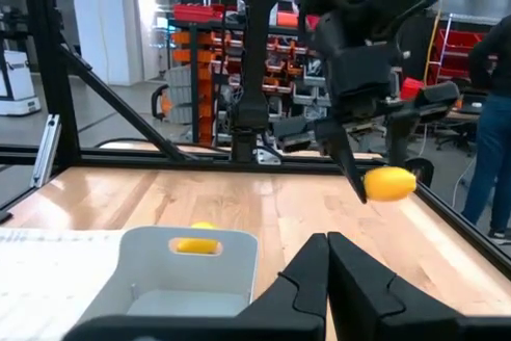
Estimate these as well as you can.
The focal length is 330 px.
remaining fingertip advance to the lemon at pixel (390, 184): 0.194 m
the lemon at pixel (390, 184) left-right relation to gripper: Right
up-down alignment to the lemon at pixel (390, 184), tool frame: Down 0.050 m
